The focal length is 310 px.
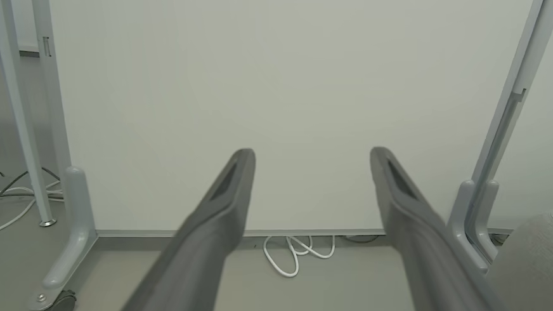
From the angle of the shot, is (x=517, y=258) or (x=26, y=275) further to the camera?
(x=26, y=275)

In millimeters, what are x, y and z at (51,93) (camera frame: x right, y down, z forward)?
(-437, -122, 653)

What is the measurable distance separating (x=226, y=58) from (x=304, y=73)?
0.530 ft

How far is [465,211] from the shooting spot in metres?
0.815

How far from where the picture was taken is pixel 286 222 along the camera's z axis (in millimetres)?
814

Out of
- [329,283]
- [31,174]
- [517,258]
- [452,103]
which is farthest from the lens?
[31,174]

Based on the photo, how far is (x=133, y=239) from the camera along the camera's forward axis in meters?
0.888

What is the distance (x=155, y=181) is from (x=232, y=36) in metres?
0.372

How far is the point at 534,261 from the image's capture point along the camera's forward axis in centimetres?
48.2

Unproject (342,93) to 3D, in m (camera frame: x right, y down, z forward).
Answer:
(0.145, -0.137, 0.664)

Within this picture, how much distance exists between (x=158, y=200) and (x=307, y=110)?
40.6 cm

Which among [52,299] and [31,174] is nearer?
[52,299]

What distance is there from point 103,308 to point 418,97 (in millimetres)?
820

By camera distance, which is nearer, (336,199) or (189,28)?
(189,28)

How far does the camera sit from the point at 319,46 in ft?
2.029

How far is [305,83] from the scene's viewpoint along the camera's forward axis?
25.73 inches

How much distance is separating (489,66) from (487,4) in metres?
0.139

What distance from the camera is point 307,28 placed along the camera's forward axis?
603 millimetres

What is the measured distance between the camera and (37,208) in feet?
3.269

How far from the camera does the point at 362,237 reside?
921 millimetres

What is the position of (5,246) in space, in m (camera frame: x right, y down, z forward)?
(-0.667, 0.224, 0.852)

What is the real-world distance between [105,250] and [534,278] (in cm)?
94.1

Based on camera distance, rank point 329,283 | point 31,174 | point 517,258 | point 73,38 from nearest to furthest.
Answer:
point 517,258 → point 73,38 → point 329,283 → point 31,174
